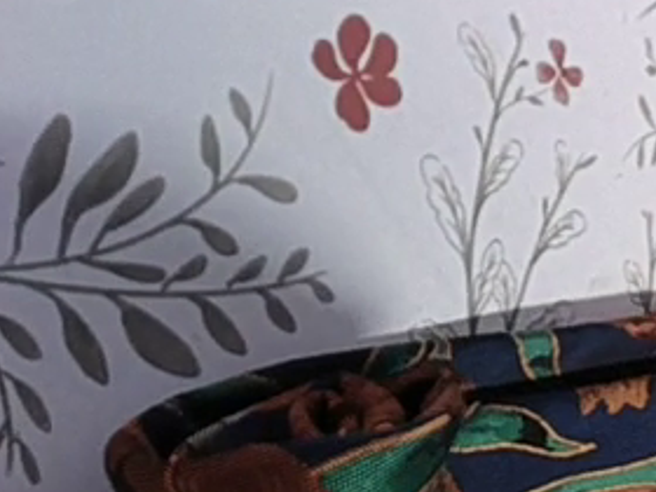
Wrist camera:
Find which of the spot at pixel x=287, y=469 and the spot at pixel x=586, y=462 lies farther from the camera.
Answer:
The spot at pixel x=586, y=462.
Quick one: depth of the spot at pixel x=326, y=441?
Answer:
Approximately 0.085 m.
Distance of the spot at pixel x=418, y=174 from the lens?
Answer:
Approximately 0.128 m.
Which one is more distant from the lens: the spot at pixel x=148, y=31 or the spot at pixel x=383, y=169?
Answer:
The spot at pixel x=383, y=169.
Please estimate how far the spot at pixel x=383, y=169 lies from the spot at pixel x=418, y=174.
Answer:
Approximately 0.007 m.
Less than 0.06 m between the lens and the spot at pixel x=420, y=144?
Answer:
Nope.
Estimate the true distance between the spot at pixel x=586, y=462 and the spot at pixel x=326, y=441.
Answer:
Approximately 0.072 m.
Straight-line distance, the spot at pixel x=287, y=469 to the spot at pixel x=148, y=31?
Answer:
Approximately 0.063 m.
